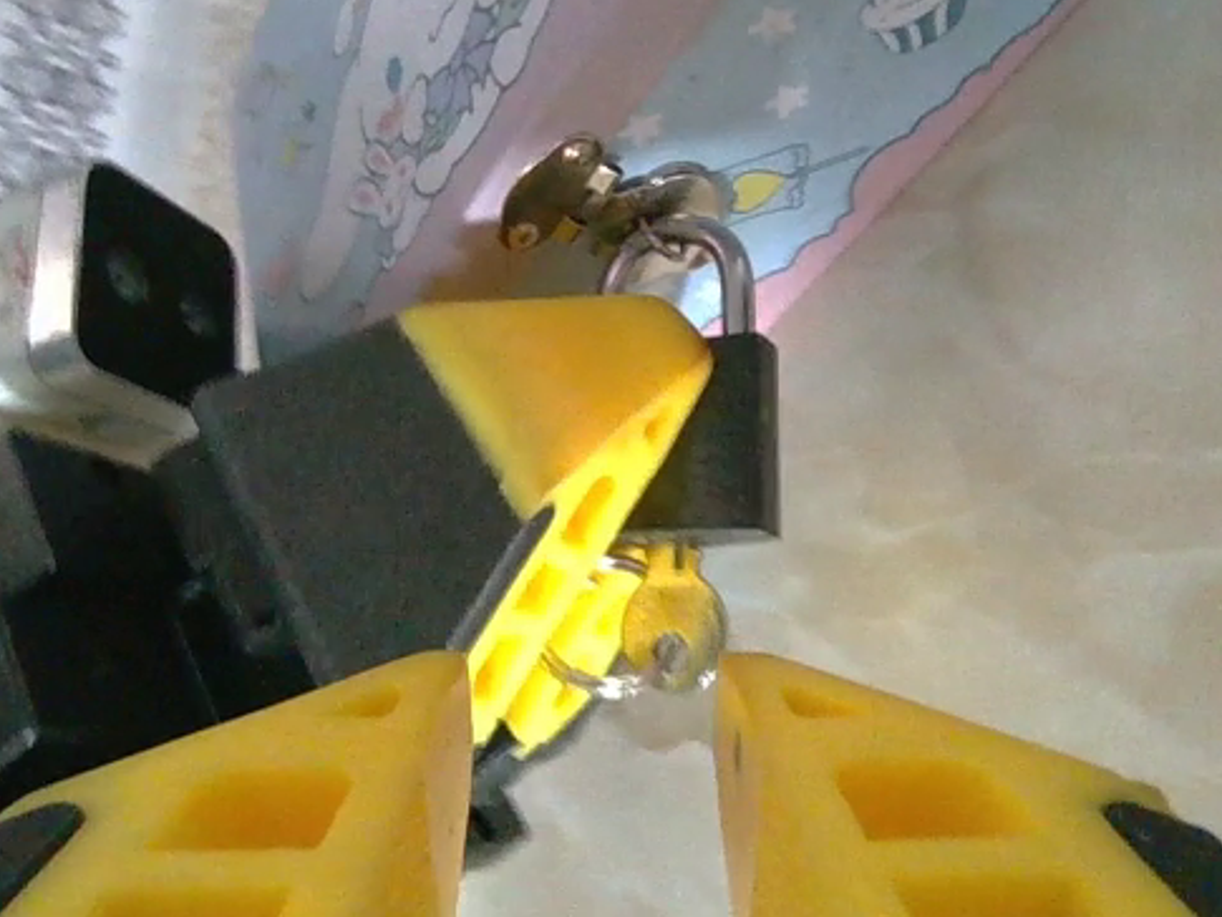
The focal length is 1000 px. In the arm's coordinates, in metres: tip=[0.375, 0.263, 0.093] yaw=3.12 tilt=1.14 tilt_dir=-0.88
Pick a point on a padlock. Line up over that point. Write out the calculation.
Padlock: pixel (724, 444)
Spot straight below the gripper: (1064, 678)
Gap right in the picture: about -0.018 m
Gap up in the picture: about 0.031 m
Picture right, in the arm's axes = (cos(yaw), sin(yaw)) = (cos(3.12), sin(3.12)) = (-1.000, 0.022)
Picture up, in the arm's axes = (-sin(yaw), cos(yaw)) = (-0.022, -1.000)
Move = gap right * picture right + gap up * picture up = -0.018 * (-1.000, 0.022) + 0.031 * (-0.022, -1.000) = (0.017, -0.031) m
Goal = tip + move = (0.375, 0.263) + (0.017, -0.031) = (0.392, 0.232) m
Distance to move = sqrt(0.017^2 + (-0.031)^2) = 0.035 m
Lined up before the move (within 0.02 m)? 0.035 >= 0.02, so no
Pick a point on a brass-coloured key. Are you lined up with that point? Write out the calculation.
Brass-coloured key: pixel (671, 631)
Spot straight below the gripper: (1064, 678)
Gap right in the picture: about -0.027 m
Gap up in the picture: about 0.006 m
Picture right, in the arm's axes = (cos(yaw), sin(yaw)) = (cos(3.12), sin(3.12)) = (-1.000, 0.022)
Picture up, in the arm's axes = (-sin(yaw), cos(yaw)) = (-0.022, -1.000)
Move = gap right * picture right + gap up * picture up = -0.027 * (-1.000, 0.022) + 0.006 * (-0.022, -1.000) = (0.027, -0.007) m
Goal = tip + move = (0.375, 0.263) + (0.027, -0.007) = (0.402, 0.256) m
Distance to move = sqrt(0.027^2 + (-0.007)^2) = 0.028 m
Lined up (within 0.02 m)? 0.028 >= 0.02, so no
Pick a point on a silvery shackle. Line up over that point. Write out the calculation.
Silvery shackle: pixel (736, 288)
Spot straight below the gripper: (1064, 678)
Gap right in the picture: about -0.017 m
Gap up in the picture: about 0.054 m
Picture right, in the arm's axes = (cos(yaw), sin(yaw)) = (cos(3.12), sin(3.12)) = (-1.000, 0.022)
Picture up, in the arm's axes = (-sin(yaw), cos(yaw)) = (-0.022, -1.000)
Move = gap right * picture right + gap up * picture up = -0.017 * (-1.000, 0.022) + 0.054 * (-0.022, -1.000) = (0.016, -0.054) m
Goal = tip + move = (0.375, 0.263) + (0.016, -0.054) = (0.391, 0.209) m
Distance to move = sqrt(0.016^2 + (-0.054)^2) = 0.056 m
Lined up before the move (within 0.02 m)? 0.056 >= 0.02, so no
